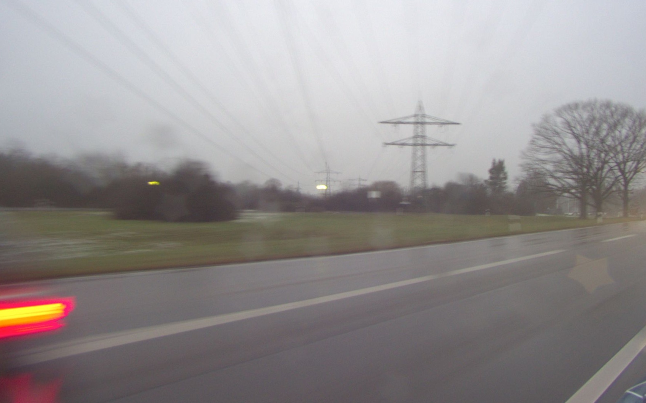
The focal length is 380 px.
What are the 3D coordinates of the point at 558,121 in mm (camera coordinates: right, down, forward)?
(30380, -9871, 48113)

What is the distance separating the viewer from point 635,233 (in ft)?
66.4

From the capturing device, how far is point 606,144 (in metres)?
49.5

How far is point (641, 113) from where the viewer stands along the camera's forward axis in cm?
4807

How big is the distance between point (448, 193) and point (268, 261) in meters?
66.2

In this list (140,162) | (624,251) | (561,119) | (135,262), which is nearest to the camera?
(135,262)

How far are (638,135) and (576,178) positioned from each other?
14.9 metres

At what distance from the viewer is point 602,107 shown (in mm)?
47857

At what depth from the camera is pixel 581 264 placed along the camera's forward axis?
962 centimetres

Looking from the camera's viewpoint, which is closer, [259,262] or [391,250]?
[259,262]

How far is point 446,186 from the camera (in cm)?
7276

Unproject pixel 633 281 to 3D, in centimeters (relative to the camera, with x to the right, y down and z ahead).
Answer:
(619, 154, 736)

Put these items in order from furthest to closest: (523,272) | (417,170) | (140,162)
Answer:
(417,170)
(140,162)
(523,272)

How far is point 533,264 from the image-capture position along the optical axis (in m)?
9.67

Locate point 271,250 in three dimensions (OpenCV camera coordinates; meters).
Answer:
(-1.79, 1.64, 13.26)

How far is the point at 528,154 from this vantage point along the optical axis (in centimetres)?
5055

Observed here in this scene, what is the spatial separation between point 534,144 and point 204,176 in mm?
42213

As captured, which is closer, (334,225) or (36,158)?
(334,225)

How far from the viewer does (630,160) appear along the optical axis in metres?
51.6

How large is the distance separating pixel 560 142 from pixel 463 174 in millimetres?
39131

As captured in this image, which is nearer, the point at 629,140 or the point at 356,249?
the point at 356,249

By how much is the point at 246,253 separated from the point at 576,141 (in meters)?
59.7

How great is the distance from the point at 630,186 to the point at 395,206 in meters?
35.6
